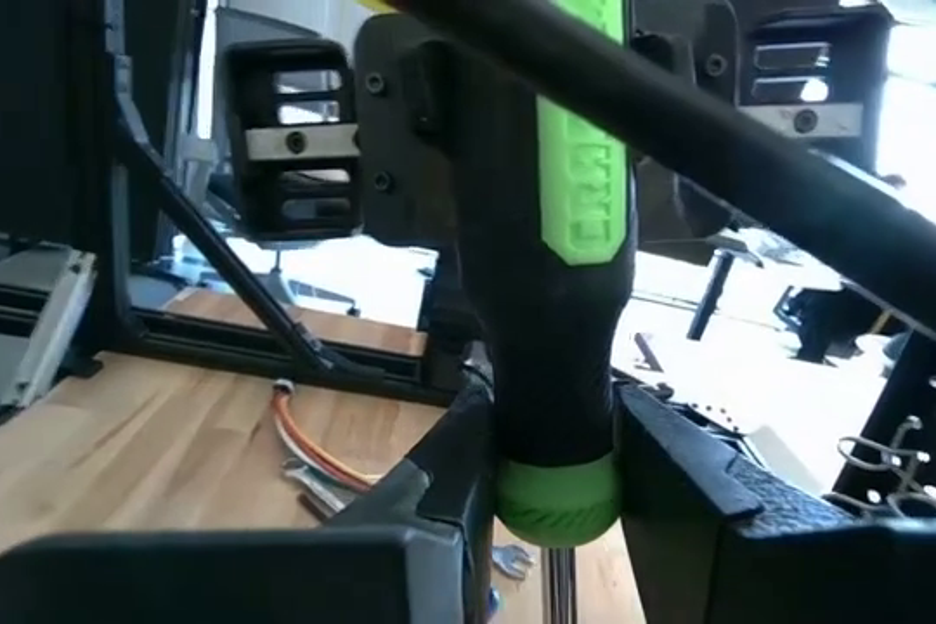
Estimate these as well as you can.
Relative move from jaws to the green collar at (555,494)? Use cm.
=> left 0.2 centimetres, down 0.2 centimetres, back 2.2 centimetres
